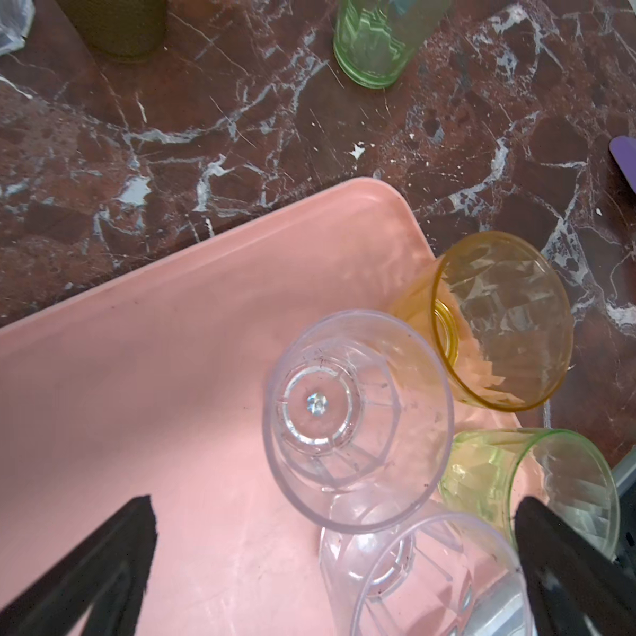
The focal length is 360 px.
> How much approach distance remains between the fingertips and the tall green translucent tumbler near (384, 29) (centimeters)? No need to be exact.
23cm.
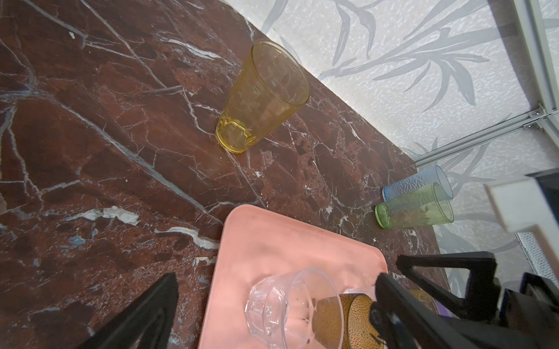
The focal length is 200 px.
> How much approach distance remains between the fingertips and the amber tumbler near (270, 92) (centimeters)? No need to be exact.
16cm.
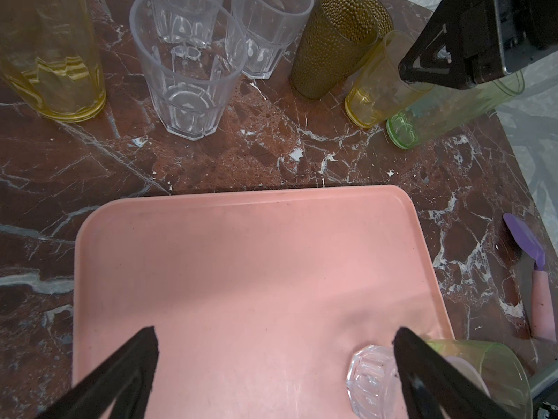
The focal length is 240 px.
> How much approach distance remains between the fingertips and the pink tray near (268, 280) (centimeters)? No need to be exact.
12cm.
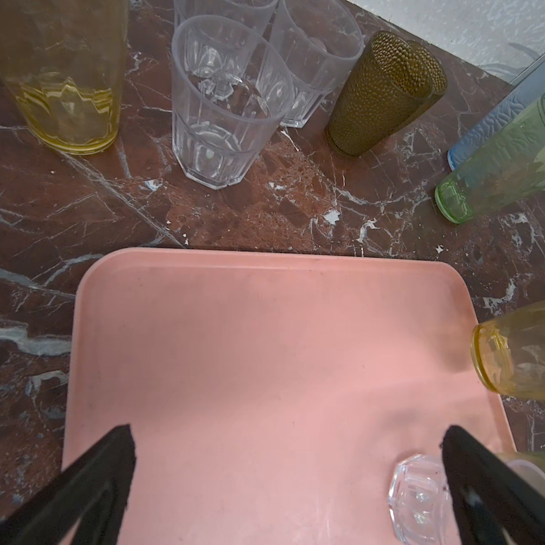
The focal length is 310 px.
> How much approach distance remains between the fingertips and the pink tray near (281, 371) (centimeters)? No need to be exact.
12cm.
